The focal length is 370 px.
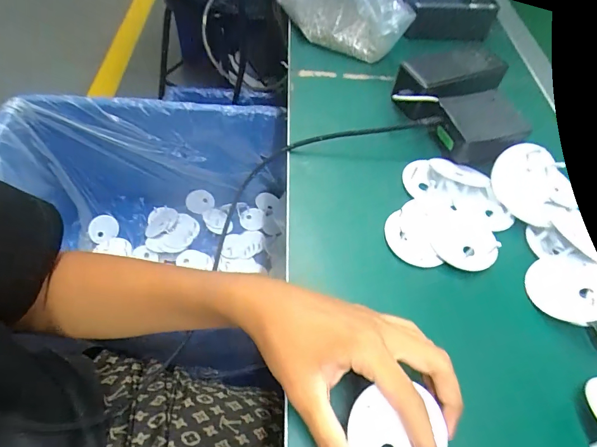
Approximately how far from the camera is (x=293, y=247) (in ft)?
1.062

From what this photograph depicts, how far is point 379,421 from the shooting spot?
8.92 inches

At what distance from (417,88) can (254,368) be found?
1.644 feet

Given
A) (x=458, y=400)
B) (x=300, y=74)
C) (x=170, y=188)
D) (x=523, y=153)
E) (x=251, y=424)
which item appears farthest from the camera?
(x=170, y=188)

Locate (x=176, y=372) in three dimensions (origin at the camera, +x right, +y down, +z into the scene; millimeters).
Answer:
(-147, 180, 446)

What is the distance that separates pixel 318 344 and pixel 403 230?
156mm

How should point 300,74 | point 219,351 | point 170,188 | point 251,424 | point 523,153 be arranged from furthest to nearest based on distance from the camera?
point 170,188, point 219,351, point 300,74, point 251,424, point 523,153

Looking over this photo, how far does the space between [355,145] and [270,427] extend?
32.6 cm

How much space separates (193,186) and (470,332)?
2.025 ft

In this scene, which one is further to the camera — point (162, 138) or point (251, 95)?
point (251, 95)

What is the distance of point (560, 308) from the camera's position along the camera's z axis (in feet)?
1.000

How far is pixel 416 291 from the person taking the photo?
1.076 ft

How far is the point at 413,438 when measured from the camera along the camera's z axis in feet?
0.715

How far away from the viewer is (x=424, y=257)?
13.13 inches

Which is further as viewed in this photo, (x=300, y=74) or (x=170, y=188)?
(x=170, y=188)

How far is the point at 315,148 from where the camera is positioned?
38.8cm

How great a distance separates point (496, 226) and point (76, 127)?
661 mm

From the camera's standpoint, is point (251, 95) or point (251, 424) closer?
point (251, 424)

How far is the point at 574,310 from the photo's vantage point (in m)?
0.302

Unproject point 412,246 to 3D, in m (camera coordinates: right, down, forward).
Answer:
(0.104, 0.021, 0.337)

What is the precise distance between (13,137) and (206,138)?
29.7 cm

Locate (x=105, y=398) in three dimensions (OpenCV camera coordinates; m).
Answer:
(-0.198, 0.179, 0.380)

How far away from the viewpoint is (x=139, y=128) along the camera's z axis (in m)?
0.639
